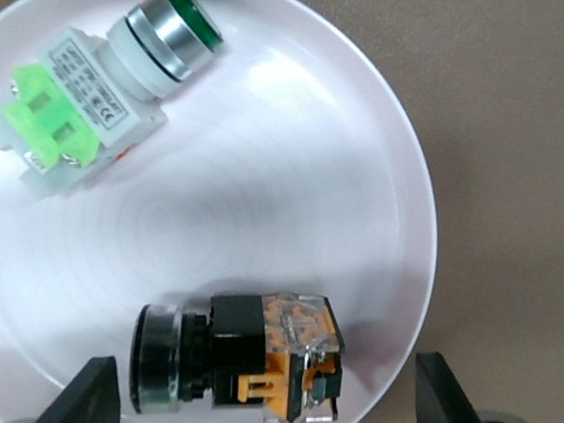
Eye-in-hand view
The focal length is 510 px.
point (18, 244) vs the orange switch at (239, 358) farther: Point (18, 244)
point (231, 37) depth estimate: 17.2 cm
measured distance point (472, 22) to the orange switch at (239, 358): 13.8 cm
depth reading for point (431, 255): 16.8 cm
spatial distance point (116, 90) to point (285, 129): 5.9 cm
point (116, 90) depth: 15.4 cm
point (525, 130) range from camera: 17.6 cm
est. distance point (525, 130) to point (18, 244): 19.4 cm
